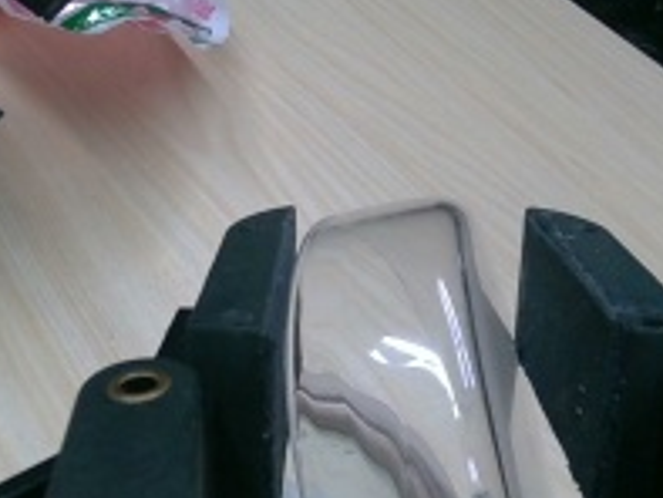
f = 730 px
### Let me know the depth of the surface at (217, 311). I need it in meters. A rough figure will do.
0.08 meters.

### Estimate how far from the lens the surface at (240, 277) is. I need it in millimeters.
84 millimeters from the camera.

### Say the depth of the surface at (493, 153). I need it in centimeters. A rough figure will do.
About 40 centimeters from the camera.

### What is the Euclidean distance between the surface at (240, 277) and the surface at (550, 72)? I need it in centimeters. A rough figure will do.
About 44 centimeters.

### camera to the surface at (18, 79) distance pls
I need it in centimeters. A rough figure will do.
34 centimeters, roughly.

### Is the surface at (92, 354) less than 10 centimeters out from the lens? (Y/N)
N.

